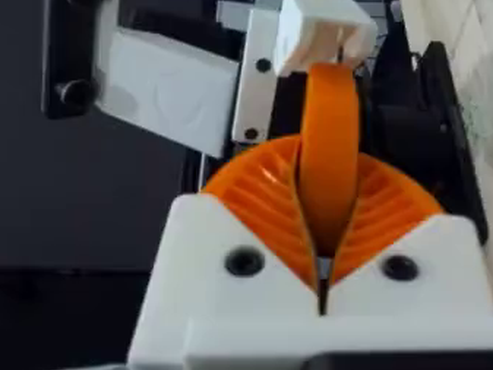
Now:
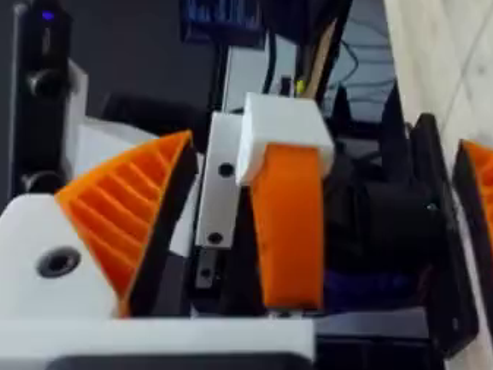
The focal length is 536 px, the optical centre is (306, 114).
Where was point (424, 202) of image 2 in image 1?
[437, 122]
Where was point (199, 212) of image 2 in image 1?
[235, 110]
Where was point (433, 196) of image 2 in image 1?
[444, 117]
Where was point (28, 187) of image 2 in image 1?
[63, 98]
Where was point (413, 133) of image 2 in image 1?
[421, 62]
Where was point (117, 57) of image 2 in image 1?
hidden
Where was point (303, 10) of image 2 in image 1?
out of view
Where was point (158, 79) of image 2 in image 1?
hidden
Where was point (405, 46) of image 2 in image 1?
out of view
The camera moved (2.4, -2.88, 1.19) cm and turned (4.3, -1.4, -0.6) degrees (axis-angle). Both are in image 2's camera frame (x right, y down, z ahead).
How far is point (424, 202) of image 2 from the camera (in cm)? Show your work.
In image 1: (437, 122)
Lens distortion: small
Without the rotation = (437, 122) rotated by (-4.3, 1.4, 0.6) degrees = (451, 164)
Disparity in y = 164 − 202 = -38 px
Pixels from centre = 164 − 114 = 50 px
Depth = (focal length × move down − pixels from centre × move ahead) ÷ disparity = (536 × (-2.88) − 50 × 1.19) ÷ (-38) = (-1543.68 − 59.5) ÷ (-38) = -1603.18 ÷ (-38) = 42.2 cm
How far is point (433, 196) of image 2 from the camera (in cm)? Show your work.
In image 1: (444, 117)
Lens distortion: small
Without the rotation = (444, 117) rotated by (-4.3, 1.4, 0.6) degrees = (458, 159)
Disparity in y = 159 − 196 = -37 px
Pixels from centre = 159 − 114 = 45 px
Depth = (focal length × move down − pixels from centre × move ahead) ÷ disparity = (536 × (-2.88) − 45 × 1.19) ÷ (-37) = (-1543.68 − 53.55) ÷ (-37) = -1597.23 ÷ (-37) = 43.2 cm
